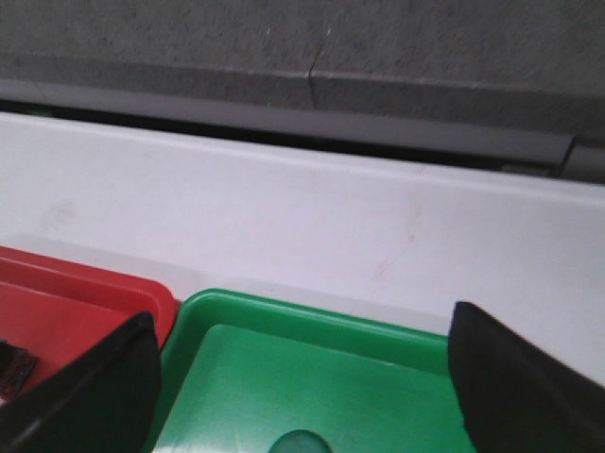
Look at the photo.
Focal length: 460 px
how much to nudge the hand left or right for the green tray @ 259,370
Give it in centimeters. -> About 3.4 centimeters to the left, I think.
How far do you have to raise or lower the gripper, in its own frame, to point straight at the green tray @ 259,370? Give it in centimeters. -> You'd move 16.4 centimeters down.
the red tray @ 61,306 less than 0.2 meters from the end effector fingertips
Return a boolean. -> False
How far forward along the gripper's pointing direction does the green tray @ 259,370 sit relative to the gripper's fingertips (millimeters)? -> I'd say 193 millimeters.
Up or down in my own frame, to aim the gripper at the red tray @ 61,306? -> The gripper should go down.
